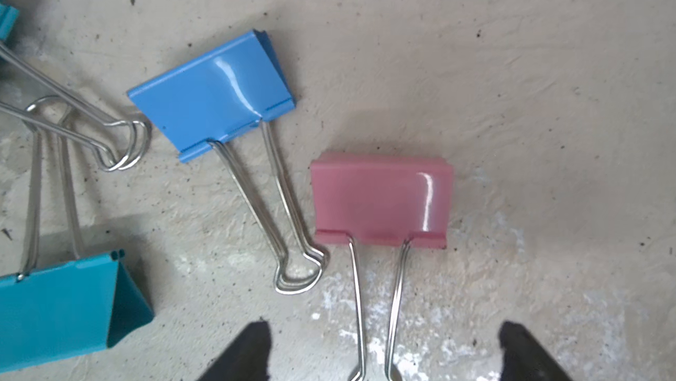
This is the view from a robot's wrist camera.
[request] Check: the blue folding clip located at 224,94 lies to the left of the end effector? Answer in JSON.
[reply] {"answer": true}
[request] How far should the fingers shift up or down, in the wrist frame, to be in line with the blue folding clip located at 224,94, in centimetres? Roughly is fine. Answer in JSON. Count up as positive.
[reply] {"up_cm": 4}
[request] Going 5 centimeters along the direction the fingers point: short of the blue folding clip located at 224,94 still? Answer in JSON.
[reply] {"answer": true}
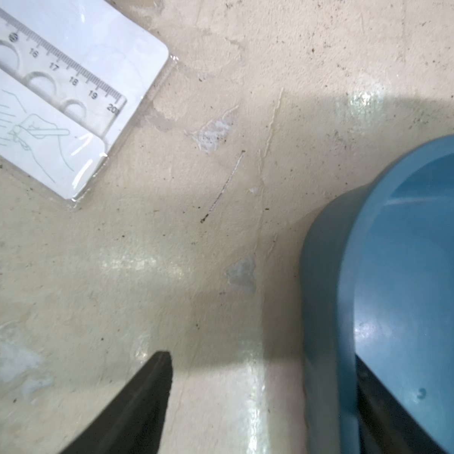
[request] Check: the ruler pack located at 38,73 lies to the left of the end effector? Answer in JSON.
[reply] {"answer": true}
[request] How far should the fingers shift up or down, in the wrist frame, to be in line with the ruler pack, in centimetres? Roughly is fine. Answer in JSON. Count up as positive.
[reply] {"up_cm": 9}
[request] Going 15 centimeters along the direction the fingers point: short of the ruler pack still? Answer in JSON.
[reply] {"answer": false}
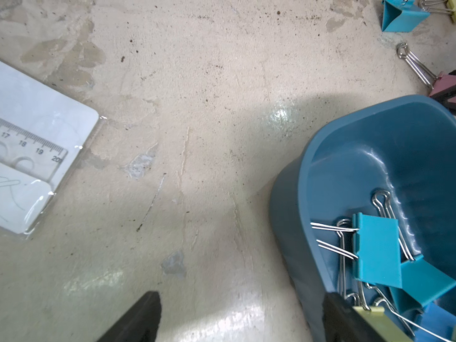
[request] Check: the ruler lies to the left of the end effector? Answer in JSON.
[reply] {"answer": true}
[request] How far should the fingers shift up or down, in the wrist frame, to be in line with the ruler, in centimetres? Roughly is fine. Answer in JSON. Positive means up.
[reply] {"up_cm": 5}
[request] Going 3 centimeters along the direction the fingers point: short of the ruler still? Answer in JSON.
[reply] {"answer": true}
